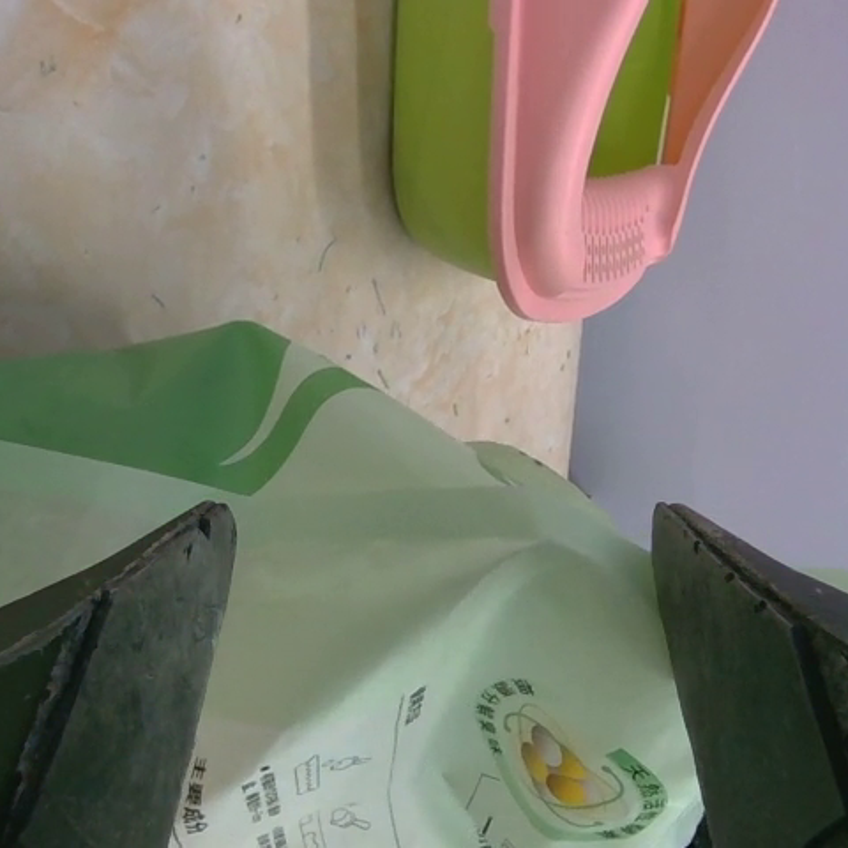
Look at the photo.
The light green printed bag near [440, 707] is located 4 centimetres from the end effector's fingertips.
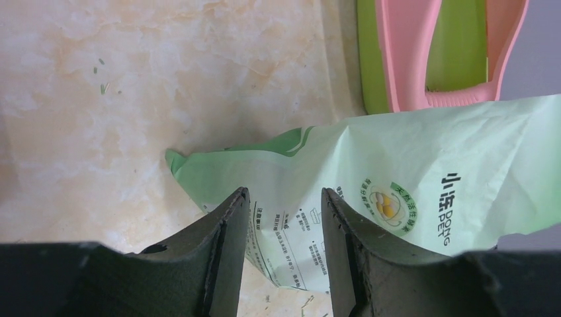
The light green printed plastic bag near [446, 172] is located 12 centimetres from the end effector's fingertips.
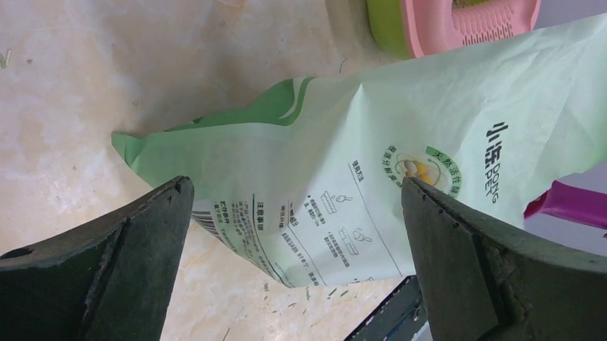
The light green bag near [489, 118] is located 11 centimetres from the end effector's fingertips.
